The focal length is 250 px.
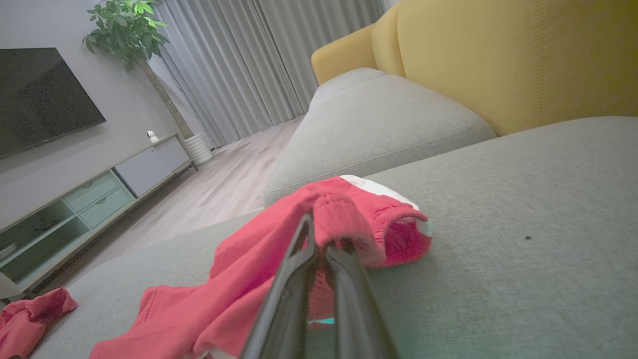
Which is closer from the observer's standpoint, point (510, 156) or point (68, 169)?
point (510, 156)

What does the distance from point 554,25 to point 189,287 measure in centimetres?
63.0

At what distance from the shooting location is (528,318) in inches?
5.59

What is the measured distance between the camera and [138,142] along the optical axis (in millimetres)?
2629

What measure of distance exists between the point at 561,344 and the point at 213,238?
408mm

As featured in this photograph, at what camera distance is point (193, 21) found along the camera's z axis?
316.4 centimetres

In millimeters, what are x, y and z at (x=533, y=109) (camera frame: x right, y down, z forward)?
(395, -167, 440)

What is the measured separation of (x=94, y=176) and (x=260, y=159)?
1293 millimetres

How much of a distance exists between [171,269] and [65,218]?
2.078 metres

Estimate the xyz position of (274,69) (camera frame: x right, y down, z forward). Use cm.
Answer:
(-61.9, -180.9, 338.1)

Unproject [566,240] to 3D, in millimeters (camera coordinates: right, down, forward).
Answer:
(180, 30, 172)

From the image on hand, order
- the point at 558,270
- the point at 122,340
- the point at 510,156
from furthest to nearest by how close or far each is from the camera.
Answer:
the point at 510,156, the point at 122,340, the point at 558,270

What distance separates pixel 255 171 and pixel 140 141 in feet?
5.330

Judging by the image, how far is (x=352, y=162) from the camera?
1.811 feet

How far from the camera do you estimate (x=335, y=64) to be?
2557 mm

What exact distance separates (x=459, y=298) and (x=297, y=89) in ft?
12.193

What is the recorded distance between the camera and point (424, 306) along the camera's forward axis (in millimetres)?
170

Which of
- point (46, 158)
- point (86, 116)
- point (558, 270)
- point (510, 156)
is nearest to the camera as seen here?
point (558, 270)

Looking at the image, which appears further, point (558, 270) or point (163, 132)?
point (163, 132)

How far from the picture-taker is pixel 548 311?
0.141 metres

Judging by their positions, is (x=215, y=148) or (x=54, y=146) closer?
(x=54, y=146)

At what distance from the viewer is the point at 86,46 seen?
2308 millimetres

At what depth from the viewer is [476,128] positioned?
0.499m
